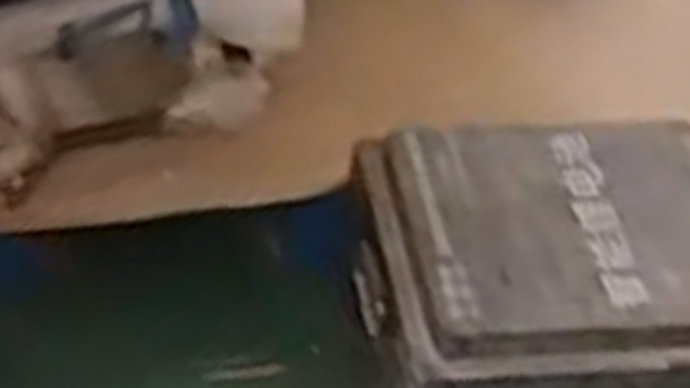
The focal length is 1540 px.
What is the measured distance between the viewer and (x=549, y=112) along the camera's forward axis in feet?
5.827

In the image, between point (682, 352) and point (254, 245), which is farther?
point (254, 245)

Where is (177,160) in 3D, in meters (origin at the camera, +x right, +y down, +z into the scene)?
(-0.176, -0.035, 1.611)

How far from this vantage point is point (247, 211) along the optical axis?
1.674 meters

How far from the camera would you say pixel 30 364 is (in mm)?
1534

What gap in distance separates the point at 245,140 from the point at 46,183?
219mm

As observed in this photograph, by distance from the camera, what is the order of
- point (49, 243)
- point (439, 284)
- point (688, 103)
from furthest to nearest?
1. point (688, 103)
2. point (49, 243)
3. point (439, 284)

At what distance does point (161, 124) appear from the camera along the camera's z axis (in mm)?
1594

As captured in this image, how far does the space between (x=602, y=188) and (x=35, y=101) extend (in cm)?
60.4

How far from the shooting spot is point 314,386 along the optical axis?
1.636m

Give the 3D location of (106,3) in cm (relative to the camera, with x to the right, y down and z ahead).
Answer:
(-22.2, -17.9, 142.8)

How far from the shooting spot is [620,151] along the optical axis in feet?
5.014

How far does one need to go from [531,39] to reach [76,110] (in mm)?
520

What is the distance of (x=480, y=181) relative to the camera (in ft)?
4.864

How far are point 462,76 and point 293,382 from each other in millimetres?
397

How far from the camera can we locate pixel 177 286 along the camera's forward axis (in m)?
1.616

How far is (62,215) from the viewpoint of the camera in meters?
1.568

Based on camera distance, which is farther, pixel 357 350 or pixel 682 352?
pixel 357 350

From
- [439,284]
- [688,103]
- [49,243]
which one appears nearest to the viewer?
[439,284]

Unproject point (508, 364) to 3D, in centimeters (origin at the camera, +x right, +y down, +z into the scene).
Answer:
(14.6, 15.3, 141.3)

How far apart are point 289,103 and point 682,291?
1.494ft

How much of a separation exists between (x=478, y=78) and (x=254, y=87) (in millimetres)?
284
